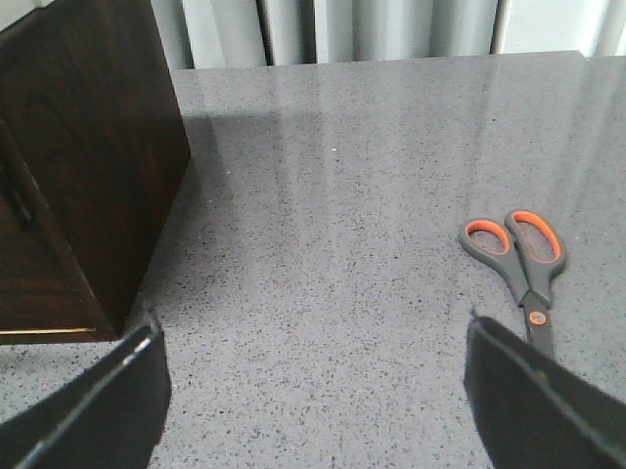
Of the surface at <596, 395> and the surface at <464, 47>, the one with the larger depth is the surface at <464, 47>.
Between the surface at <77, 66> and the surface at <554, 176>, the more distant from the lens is the surface at <554, 176>.
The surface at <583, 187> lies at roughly 45.2 centimetres from the camera.
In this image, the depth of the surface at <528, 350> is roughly 9.6 centimetres.
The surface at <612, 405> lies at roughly 7.6 centimetres from the camera.
